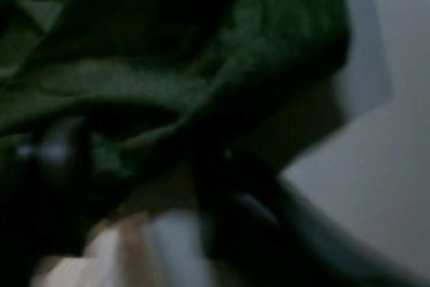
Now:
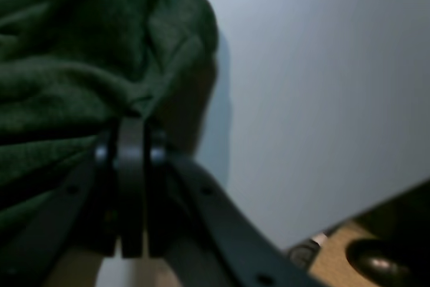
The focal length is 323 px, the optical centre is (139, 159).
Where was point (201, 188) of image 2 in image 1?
on the gripper
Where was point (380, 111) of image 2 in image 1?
out of view
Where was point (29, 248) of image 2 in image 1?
on the gripper
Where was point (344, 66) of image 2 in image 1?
out of view
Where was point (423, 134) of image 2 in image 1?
out of view
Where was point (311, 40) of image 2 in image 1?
out of view
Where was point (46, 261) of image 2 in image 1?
on the gripper
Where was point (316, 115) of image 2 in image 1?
out of view
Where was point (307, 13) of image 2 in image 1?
out of view
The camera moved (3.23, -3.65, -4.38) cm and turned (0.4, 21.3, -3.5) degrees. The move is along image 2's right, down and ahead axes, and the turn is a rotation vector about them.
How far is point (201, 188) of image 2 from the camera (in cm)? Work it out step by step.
In image 1: it moves with the camera, so can't triangulate
Estimated depth ≈ 8.2 cm
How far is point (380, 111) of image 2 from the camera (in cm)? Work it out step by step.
In image 1: out of view, so can't triangulate
Estimated depth ≈ 13.3 cm
